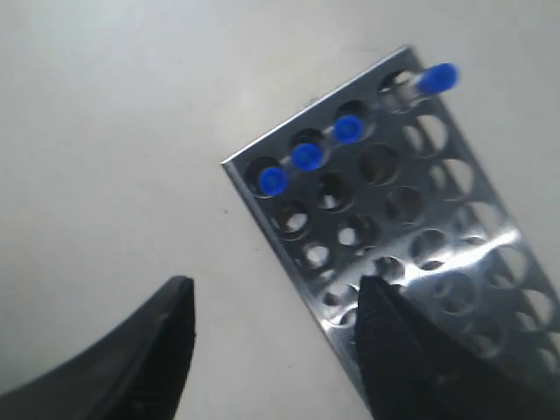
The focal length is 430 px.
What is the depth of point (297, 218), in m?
0.222
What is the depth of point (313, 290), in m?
0.218
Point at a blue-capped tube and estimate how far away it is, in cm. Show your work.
Pixel: (306, 157)
Opposite edges: (290, 157), (322, 157)
Size in pixels = 322 - 290 = 32 px
Physical size ≈ 1.4 cm
Depth = focal length × physical size / size in pixels = 430 × 1.4 / 32 = 18.8 cm
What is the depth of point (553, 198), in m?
0.303
